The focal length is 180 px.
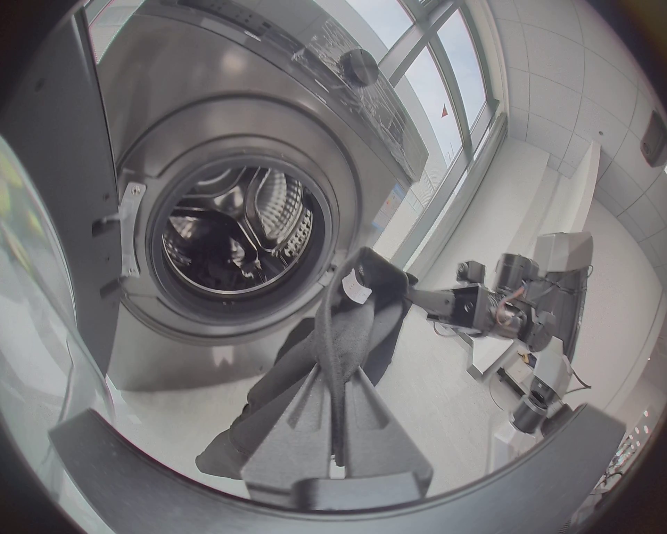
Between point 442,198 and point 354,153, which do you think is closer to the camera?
point 354,153

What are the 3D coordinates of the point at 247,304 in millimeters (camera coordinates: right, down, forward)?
(-194, 84, 384)

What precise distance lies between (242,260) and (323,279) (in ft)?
1.128

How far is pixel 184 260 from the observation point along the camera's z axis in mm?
463

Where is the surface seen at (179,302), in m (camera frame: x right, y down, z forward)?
(-0.256, 0.059, 0.243)

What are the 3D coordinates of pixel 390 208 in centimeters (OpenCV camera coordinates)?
(13.8, -14.0, 41.1)

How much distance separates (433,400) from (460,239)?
6.107 ft

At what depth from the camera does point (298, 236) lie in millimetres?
622

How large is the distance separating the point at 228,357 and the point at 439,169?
219.6cm

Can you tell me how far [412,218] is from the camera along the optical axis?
1807 mm

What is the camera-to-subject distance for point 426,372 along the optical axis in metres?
1.061

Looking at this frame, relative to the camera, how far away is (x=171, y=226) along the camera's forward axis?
0.397 m

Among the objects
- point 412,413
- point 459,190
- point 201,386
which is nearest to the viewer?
point 201,386

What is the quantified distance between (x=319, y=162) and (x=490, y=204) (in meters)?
2.469

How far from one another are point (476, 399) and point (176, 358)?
1.862 m

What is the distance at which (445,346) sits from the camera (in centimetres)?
162.4

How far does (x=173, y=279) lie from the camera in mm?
254

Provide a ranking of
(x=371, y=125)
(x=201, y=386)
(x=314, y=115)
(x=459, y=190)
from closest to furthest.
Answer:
(x=314, y=115), (x=371, y=125), (x=201, y=386), (x=459, y=190)

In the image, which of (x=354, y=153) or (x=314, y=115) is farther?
(x=354, y=153)

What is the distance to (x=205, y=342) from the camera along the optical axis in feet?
1.043

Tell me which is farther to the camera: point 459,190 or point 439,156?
point 459,190

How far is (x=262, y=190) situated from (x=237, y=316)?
364mm

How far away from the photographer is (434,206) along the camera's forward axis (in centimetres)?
180.9
